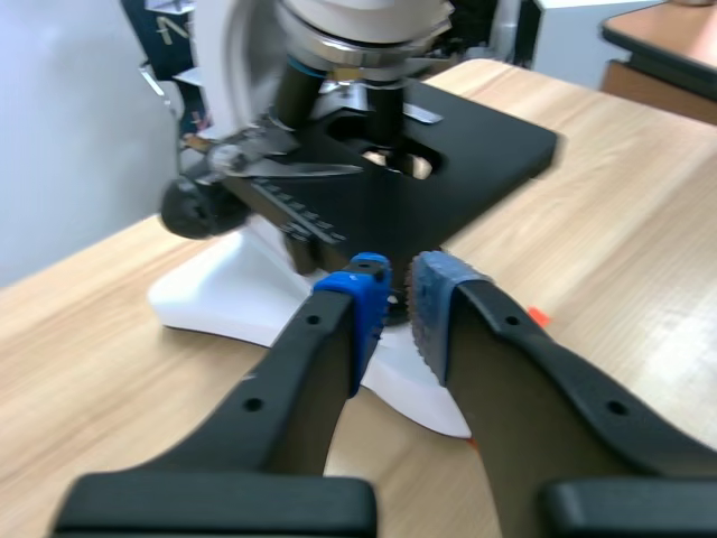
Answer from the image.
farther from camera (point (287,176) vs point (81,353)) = point (81,353)
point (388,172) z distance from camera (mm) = 213
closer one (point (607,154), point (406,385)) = point (406,385)
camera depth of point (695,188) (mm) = 479
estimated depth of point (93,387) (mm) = 359
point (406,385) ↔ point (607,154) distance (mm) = 434
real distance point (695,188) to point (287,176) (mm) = 484
